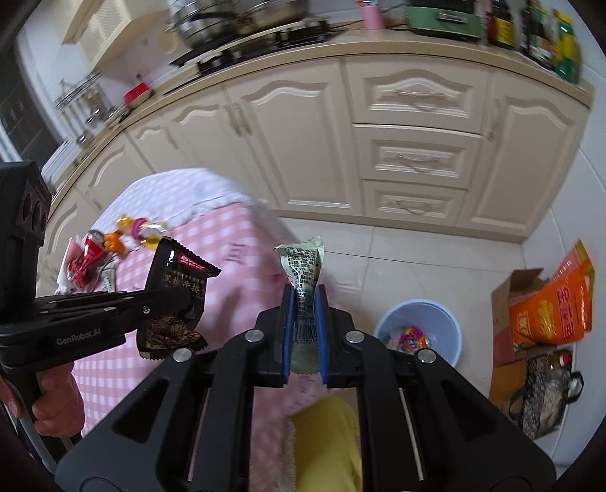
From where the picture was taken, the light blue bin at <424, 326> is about 65.5cm away.
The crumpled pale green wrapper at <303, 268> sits 13.1cm from the camera.
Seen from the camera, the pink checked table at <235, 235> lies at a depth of 23.5cm.
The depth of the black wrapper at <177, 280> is 16.0cm.
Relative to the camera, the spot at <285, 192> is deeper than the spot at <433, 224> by 14.5cm.
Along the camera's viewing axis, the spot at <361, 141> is 68.9cm out.
